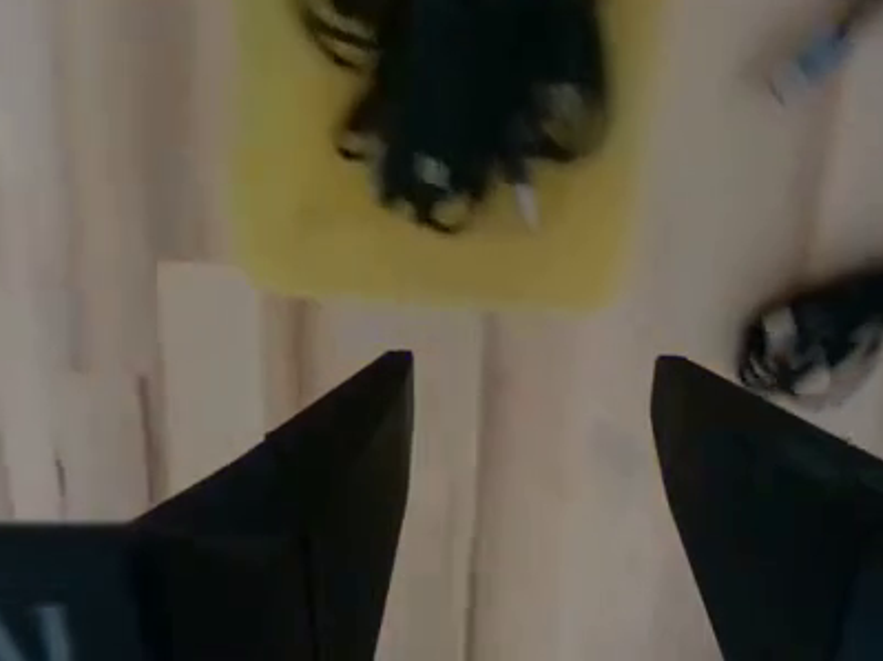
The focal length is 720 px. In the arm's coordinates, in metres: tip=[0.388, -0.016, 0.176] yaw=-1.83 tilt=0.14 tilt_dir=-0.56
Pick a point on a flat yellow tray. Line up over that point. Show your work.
Flat yellow tray: pixel (277, 217)
Going straight down, the gripper lands at: (489, 218)
Offset right in the image ≈ -0.085 m
Offset up in the image ≈ 0.002 m
Image right, in the arm's axes = (cos(yaw), sin(yaw)) = (cos(-1.83), sin(-1.83)) = (-0.256, -0.967)
Image up, in the arm's axes = (-sin(yaw), cos(yaw)) = (0.967, -0.256)
Move = offset right × image right + offset up × image up = -0.085 × (-0.256, -0.967) + 0.002 × (0.967, -0.256) = (0.024, 0.082) m
New position = tip + move = (0.388, -0.016) + (0.024, 0.082) = (0.412, 0.066) m
Length of the move = √(0.024² + 0.082²) = 0.085 m
Lined up before moving (within 0.02 m)? 0.085 ≥ 0.02, so no
